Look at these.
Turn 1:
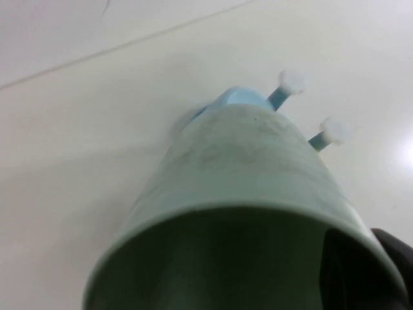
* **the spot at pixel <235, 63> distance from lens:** 0.63 m.
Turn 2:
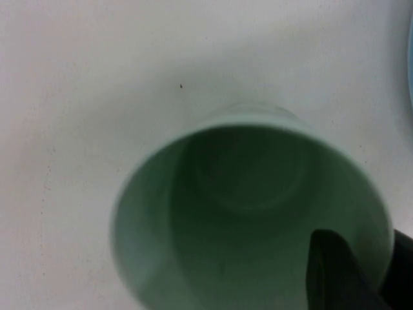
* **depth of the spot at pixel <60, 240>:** 0.23 m.
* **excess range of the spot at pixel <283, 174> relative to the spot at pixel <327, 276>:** 0.12 m.
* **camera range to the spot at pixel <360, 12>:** 0.21 m.
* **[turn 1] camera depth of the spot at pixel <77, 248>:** 0.44 m.
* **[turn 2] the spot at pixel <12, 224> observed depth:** 0.22 m.
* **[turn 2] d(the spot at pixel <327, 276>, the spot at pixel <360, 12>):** 0.17 m.
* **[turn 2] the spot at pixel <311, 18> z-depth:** 0.21 m.
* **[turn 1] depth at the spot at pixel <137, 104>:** 0.55 m.
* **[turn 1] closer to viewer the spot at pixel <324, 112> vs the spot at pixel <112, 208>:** The spot at pixel <112, 208>.
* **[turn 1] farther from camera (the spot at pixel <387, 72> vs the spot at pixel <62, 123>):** The spot at pixel <387, 72>.
